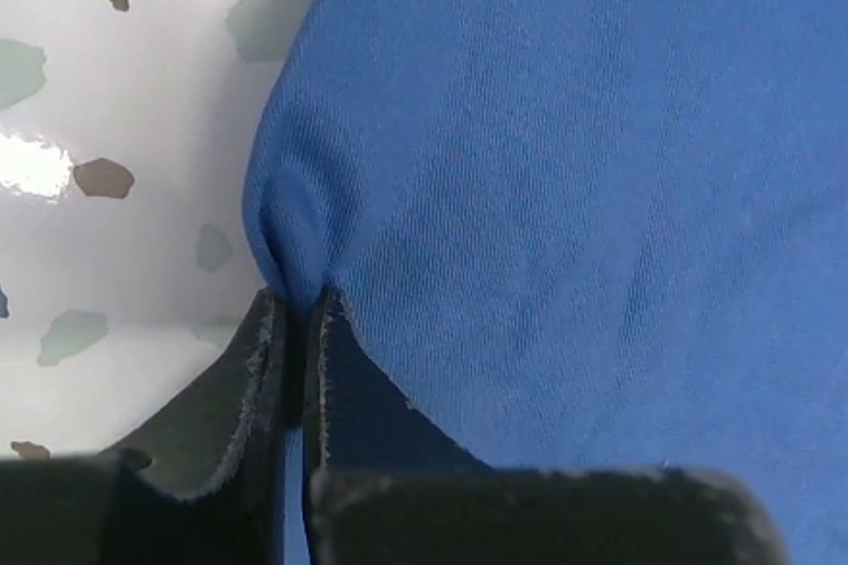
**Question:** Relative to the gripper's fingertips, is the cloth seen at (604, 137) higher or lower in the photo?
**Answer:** higher

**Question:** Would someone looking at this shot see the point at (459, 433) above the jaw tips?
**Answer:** no

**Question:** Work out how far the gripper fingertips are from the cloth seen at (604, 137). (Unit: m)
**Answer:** 0.07

